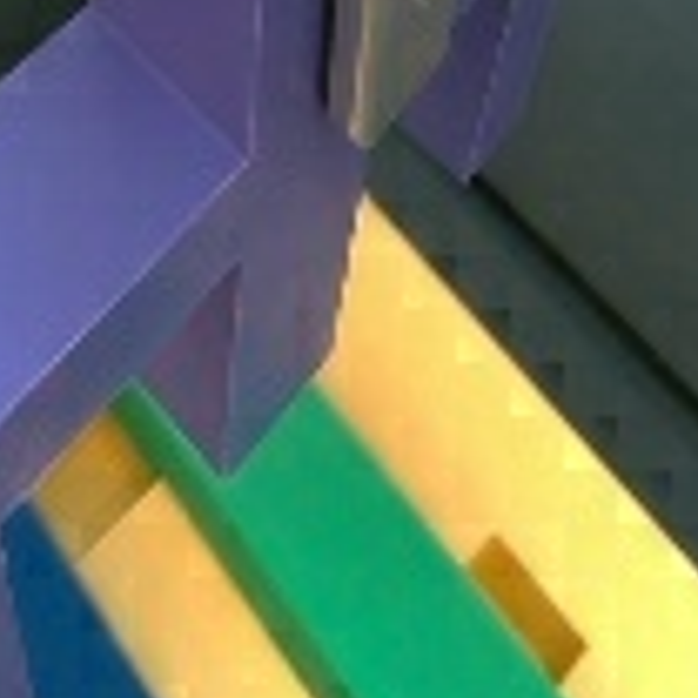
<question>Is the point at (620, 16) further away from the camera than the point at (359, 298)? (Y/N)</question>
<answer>Y</answer>
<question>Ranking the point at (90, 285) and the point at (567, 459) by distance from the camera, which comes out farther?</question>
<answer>the point at (567, 459)</answer>
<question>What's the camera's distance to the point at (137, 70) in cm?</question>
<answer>13.1 centimeters</answer>
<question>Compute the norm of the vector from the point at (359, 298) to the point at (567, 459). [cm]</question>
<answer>7.0 centimeters</answer>
